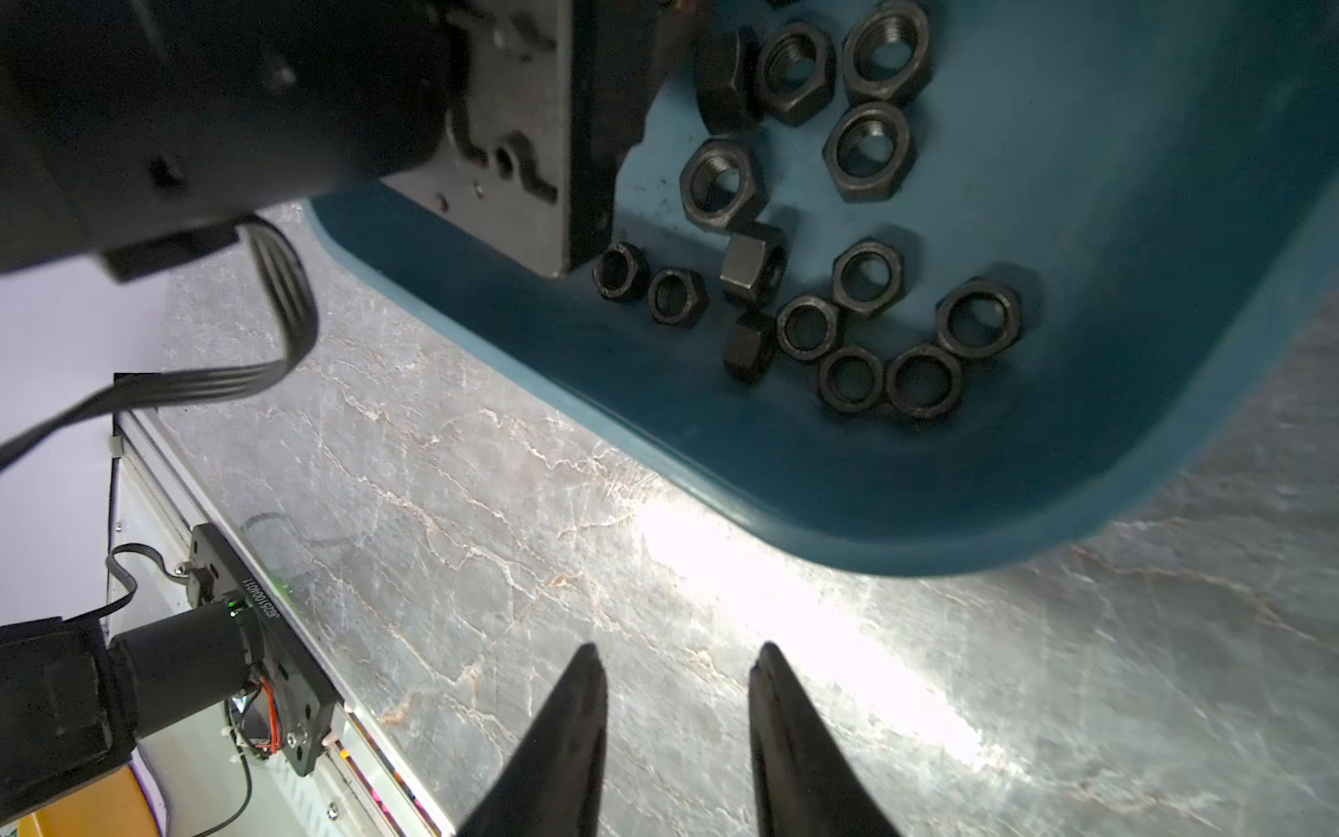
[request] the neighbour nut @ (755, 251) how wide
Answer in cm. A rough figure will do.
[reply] 2 cm
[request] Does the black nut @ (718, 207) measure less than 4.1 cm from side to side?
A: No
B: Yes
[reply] B
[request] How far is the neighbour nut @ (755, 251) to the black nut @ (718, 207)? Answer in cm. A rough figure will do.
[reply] 3 cm
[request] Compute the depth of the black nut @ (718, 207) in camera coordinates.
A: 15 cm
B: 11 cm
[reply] A
